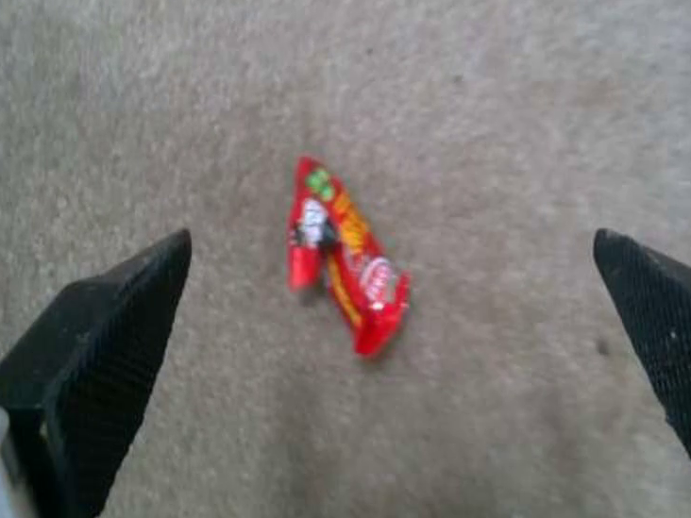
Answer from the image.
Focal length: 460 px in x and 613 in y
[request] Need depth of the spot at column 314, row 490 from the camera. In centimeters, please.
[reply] 21
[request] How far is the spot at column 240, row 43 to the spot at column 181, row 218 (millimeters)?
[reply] 74
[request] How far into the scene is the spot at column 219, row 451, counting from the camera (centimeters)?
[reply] 21
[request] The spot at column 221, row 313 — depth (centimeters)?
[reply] 22
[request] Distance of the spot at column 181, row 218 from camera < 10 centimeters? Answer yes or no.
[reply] No.
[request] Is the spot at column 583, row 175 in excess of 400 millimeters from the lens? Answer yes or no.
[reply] No.
